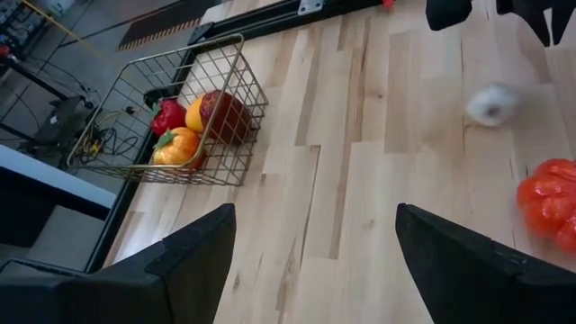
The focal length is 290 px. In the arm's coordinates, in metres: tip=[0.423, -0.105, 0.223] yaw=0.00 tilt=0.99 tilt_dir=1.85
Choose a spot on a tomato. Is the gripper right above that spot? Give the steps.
Tomato: at (546, 190)
Going straight down, the gripper lands at: (390, 302)
Error right in the image ≈ 0.141 m
Error up in the image ≈ 0.067 m
Image right, in the arm's axes = (cos(yaw), sin(yaw)) = (cos(0.00), sin(0.00)) = (1.000, 0.000)
Image up, in the arm's axes = (-sin(yaw), cos(yaw)) = (0.000, 1.000)
Move = error right · image right + error up · image up = 0.141 · (1.000, 0.000) + 0.067 · (0.000, 1.000) = (0.141, 0.067) m
Target = tip + move = (0.423, -0.105) + (0.141, 0.067) = (0.564, -0.038) m
Distance to move = √(0.141² + 0.067²) = 0.156 m
Lined up (within 0.02 m)? 0.156 ≥ 0.02, so no
